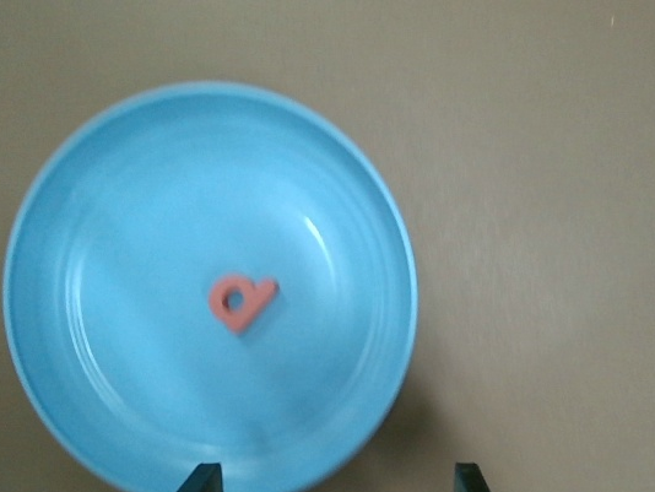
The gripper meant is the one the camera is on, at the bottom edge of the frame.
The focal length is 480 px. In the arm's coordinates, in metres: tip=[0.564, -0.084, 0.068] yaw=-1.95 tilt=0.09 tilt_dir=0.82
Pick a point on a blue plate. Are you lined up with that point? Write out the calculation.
Blue plate: at (194, 187)
Spot straight below the gripper: (355, 428)
Offset right in the image ≈ -0.081 m
Offset up in the image ≈ 0.117 m
Image right, in the arm's axes = (cos(yaw), sin(yaw)) = (cos(-1.95), sin(-1.95)) = (-0.370, -0.929)
Image up, in the arm's axes = (-sin(yaw), cos(yaw)) = (0.929, -0.370)
Move = offset right · image right + offset up · image up = -0.081 · (-0.370, -0.929) + 0.117 · (0.929, -0.370) = (0.139, 0.032) m
Target = tip + move = (0.564, -0.084) + (0.139, 0.032) = (0.703, -0.052) m
Length of the move = √(0.139² + 0.032²) = 0.143 m
Lined up (within 0.02 m)? 0.143 ≥ 0.02, so no
